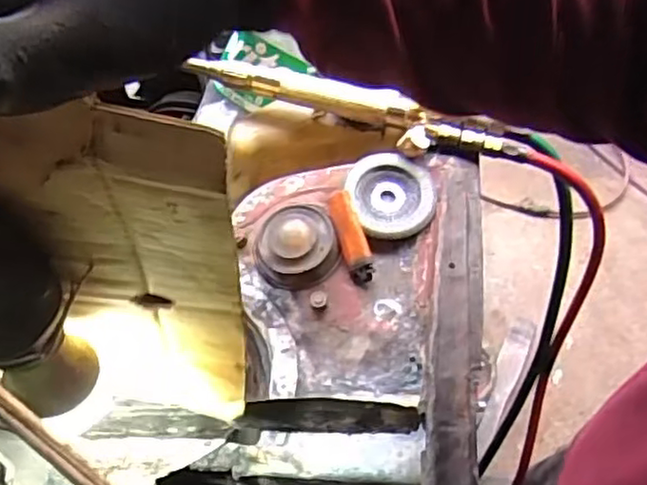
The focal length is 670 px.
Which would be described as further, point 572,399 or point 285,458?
point 572,399

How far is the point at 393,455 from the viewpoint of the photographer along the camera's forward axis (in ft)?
1.72

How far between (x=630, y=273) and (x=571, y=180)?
4.531ft

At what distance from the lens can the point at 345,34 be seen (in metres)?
0.29

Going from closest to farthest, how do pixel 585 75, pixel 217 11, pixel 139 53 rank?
1. pixel 139 53
2. pixel 217 11
3. pixel 585 75

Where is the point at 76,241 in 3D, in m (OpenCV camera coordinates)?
(-0.113, -0.001, 0.304)

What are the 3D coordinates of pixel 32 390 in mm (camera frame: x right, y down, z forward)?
(-151, 77, 346)

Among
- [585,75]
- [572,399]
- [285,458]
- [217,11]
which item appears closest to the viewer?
[217,11]

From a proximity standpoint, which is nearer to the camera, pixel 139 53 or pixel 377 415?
pixel 139 53

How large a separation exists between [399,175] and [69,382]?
343 mm

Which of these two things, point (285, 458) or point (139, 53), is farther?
point (285, 458)

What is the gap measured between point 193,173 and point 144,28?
0.05 meters

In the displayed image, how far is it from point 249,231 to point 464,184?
0.20 metres

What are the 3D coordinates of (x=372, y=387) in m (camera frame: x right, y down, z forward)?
(0.040, 0.118, 0.543)

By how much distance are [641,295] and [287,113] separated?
4.734 feet

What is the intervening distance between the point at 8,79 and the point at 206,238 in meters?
0.10

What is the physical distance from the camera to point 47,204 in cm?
27.3

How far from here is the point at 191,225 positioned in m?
0.28

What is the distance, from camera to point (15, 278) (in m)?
0.28

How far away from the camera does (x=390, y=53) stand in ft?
1.01

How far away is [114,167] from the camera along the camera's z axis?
24.7cm

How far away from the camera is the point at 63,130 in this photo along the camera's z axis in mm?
249

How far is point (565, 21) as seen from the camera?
1.045ft
